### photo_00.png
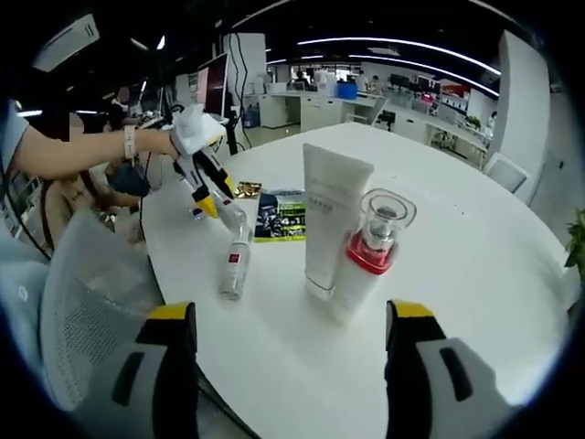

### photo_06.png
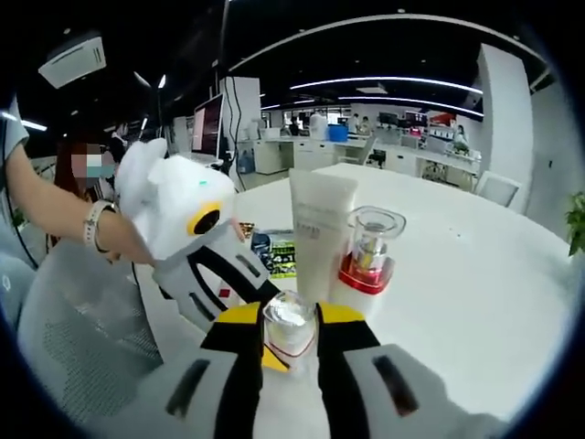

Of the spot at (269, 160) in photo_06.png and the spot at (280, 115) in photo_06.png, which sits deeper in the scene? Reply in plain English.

The spot at (280, 115) in photo_06.png is deeper.

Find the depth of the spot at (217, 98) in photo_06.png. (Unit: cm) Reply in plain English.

54.5 centimeters from the camera.

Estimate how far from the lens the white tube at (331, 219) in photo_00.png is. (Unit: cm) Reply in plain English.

Around 15.5 centimeters.

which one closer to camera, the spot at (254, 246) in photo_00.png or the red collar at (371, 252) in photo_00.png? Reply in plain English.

the red collar at (371, 252) in photo_00.png

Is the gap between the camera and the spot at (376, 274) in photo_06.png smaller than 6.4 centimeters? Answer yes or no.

No

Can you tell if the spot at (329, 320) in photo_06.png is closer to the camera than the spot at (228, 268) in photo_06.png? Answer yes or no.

Yes

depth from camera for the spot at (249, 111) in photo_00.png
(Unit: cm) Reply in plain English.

About 359.0 centimeters.

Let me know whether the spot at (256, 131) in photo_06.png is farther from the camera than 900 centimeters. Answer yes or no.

No

